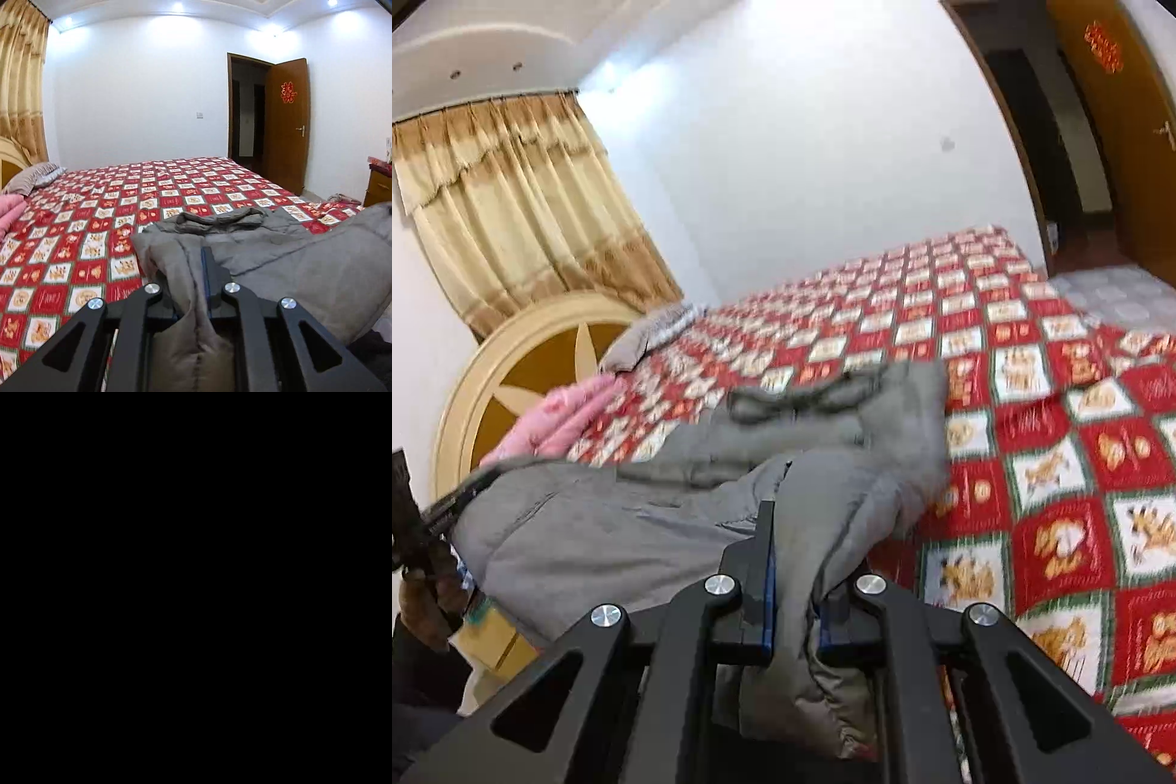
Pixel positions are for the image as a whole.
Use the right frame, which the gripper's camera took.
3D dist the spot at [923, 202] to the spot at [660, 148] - 199 centimeters.
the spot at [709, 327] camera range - 161 centimeters.
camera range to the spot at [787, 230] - 248 centimeters.
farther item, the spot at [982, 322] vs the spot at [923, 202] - The spot at [923, 202].
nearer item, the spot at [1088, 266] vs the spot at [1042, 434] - The spot at [1042, 434].
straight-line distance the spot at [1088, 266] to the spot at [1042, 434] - 286 centimeters.
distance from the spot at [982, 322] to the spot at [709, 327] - 122 centimeters.
